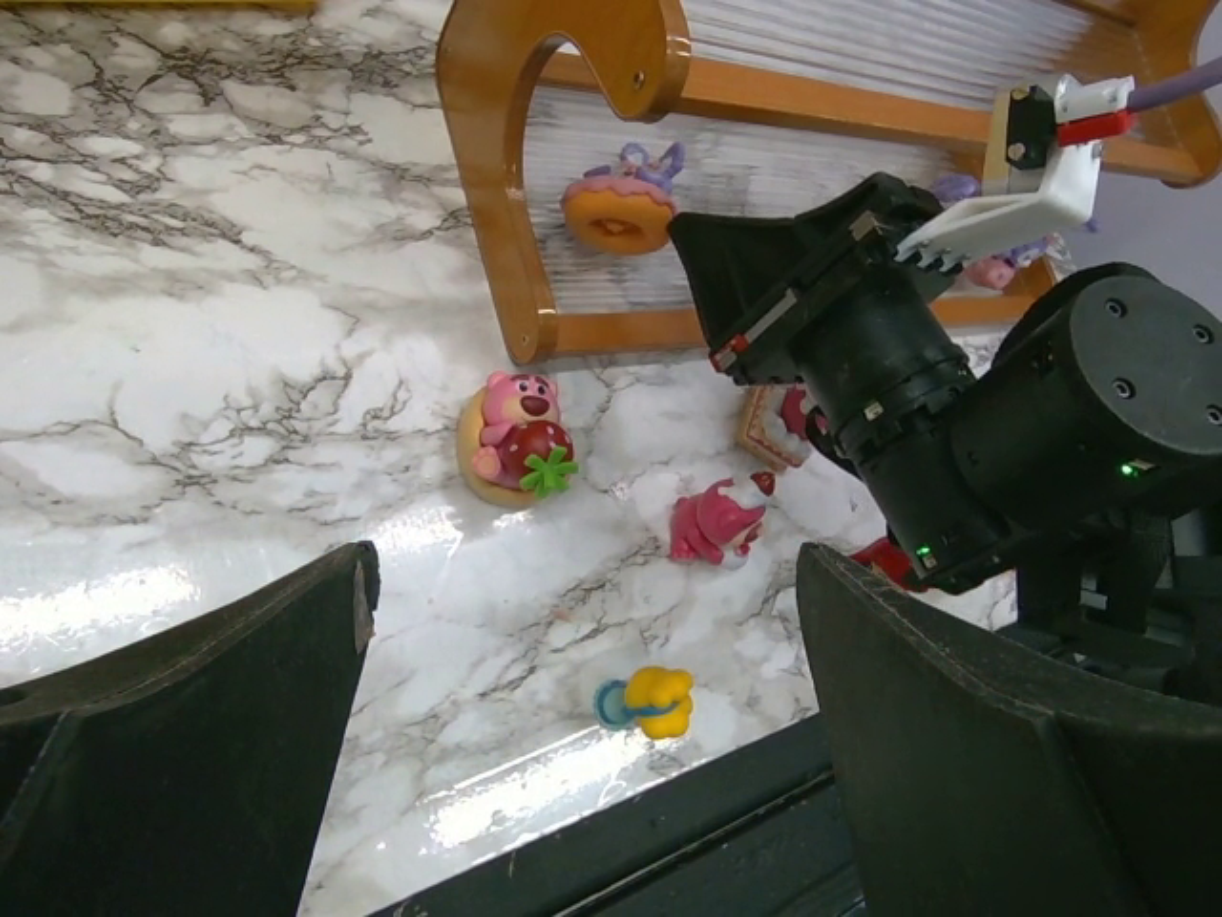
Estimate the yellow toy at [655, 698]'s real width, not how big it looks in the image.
2.6 centimeters.
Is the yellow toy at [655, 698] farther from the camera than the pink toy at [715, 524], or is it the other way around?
The pink toy.
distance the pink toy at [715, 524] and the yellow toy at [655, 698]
9.3 centimeters.
